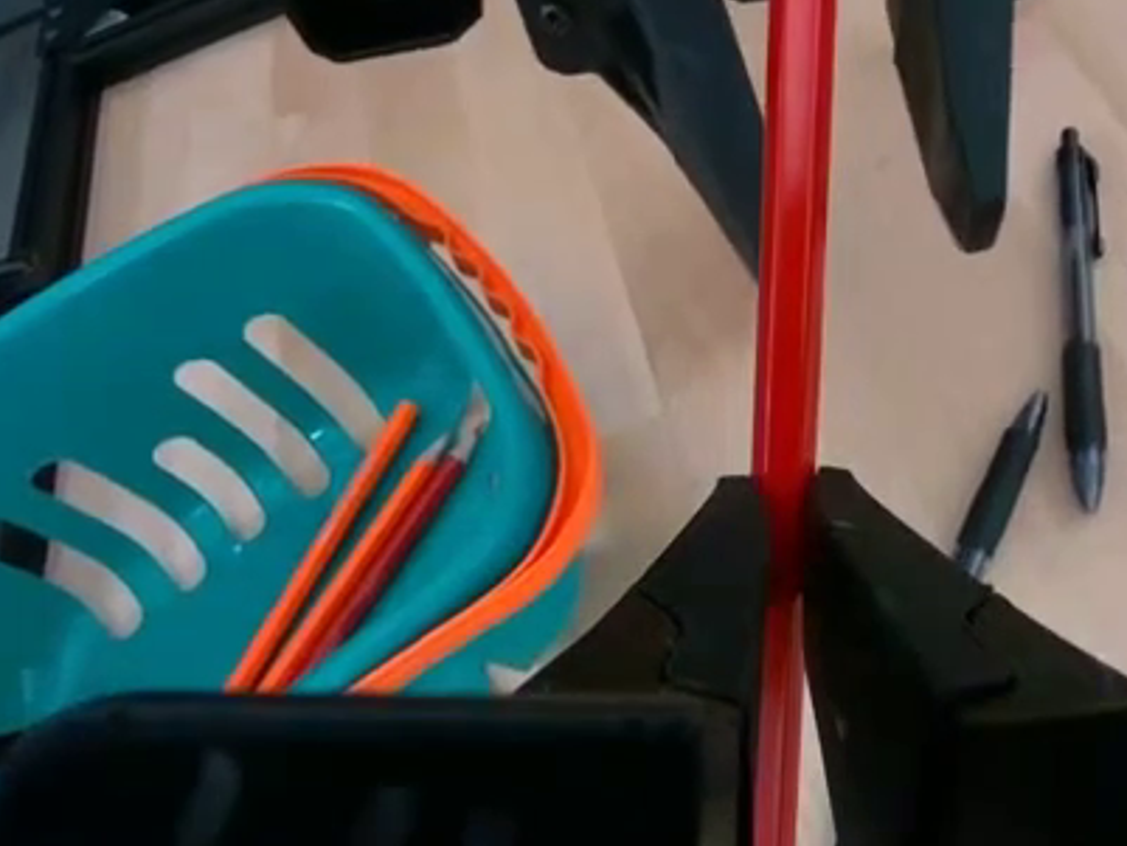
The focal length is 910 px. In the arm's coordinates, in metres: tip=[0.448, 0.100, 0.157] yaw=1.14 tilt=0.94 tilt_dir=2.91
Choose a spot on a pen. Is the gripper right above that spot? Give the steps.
Pen: pixel (1080, 220)
Going straight down, the gripper lands at: (783, 516)
Offset right in the picture ≈ 0.079 m
Offset up in the picture ≈ 0.157 m
Picture right, in the arm's axes = (cos(yaw), sin(yaw)) = (cos(1.14), sin(1.14)) = (0.418, 0.909)
Picture up, in the arm's axes = (-sin(yaw), cos(yaw)) = (-0.909, 0.418)
Move = offset right × picture right + offset up × picture up = 0.079 × (0.418, 0.909) + 0.157 × (-0.909, 0.418) = (-0.110, 0.137) m
New position = tip + move = (0.448, 0.100) + (-0.110, 0.137) = (0.338, 0.237) m
Length of the move = √((-0.110)² + 0.137²) = 0.176 m
Lined up (within 0.02 m)? 0.176 ≥ 0.02, so no
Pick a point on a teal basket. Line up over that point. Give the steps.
Teal basket: pixel (113, 400)
Going straight down, the gripper lands at: (783, 516)
Offset right in the picture ≈ -0.228 m
Offset up in the picture ≈ 0.100 m
Picture right, in the arm's axes = (cos(yaw), sin(yaw)) = (cos(1.14), sin(1.14)) = (0.418, 0.909)
Picture up, in the arm's axes = (-sin(yaw), cos(yaw)) = (-0.909, 0.418)
Move = offset right × picture right + offset up × picture up = -0.228 × (0.418, 0.909) + 0.100 × (-0.909, 0.418) = (-0.186, -0.165) m
New position = tip + move = (0.448, 0.100) + (-0.186, -0.165) = (0.262, -0.065) m
Length of the move = √((-0.186)² + (-0.165)²) = 0.249 m
Lined up before moving (within 0.02 m)? 0.249 ≥ 0.02, so no
